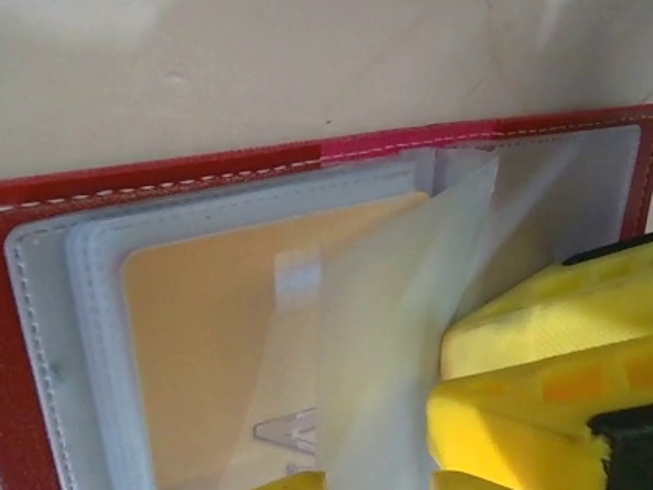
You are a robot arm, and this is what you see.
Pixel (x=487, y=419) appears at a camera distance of 3.7 inches.
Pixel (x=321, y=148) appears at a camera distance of 4.0 inches.
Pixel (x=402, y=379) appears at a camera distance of 4.9 inches.
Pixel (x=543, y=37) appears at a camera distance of 4.9 inches.
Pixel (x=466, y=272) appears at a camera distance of 5.1 inches.
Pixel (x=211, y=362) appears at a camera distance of 3.8 inches.
